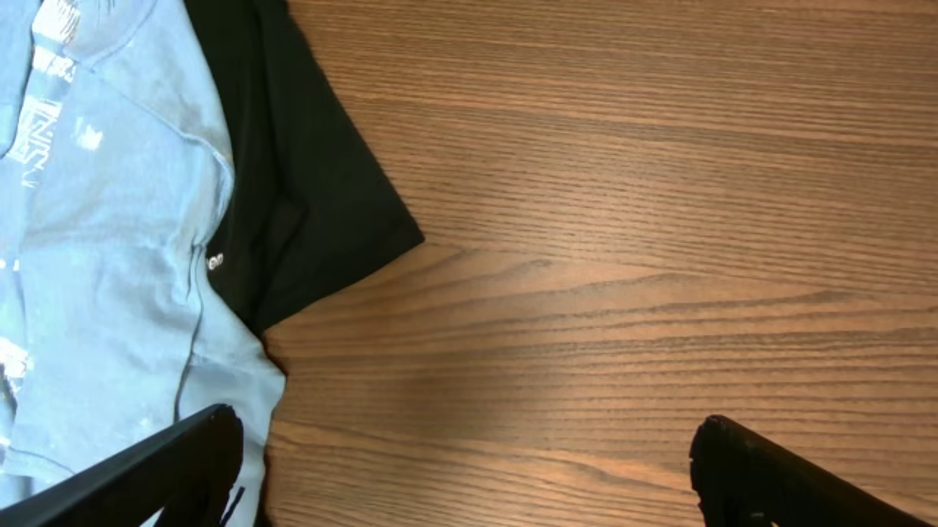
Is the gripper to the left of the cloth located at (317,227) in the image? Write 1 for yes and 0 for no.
0
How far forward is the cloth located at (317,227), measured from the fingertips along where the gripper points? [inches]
Along where the gripper points, the separation between its tips and the cloth located at (317,227) is 8.2 in.
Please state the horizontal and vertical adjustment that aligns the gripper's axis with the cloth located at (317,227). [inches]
The sideways and vertical offset from the gripper's axis to the cloth located at (317,227) is 3.8 in to the left and 1.5 in down.
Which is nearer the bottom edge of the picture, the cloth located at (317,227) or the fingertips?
The fingertips are nearer the bottom of the picture than the cloth located at (317,227).
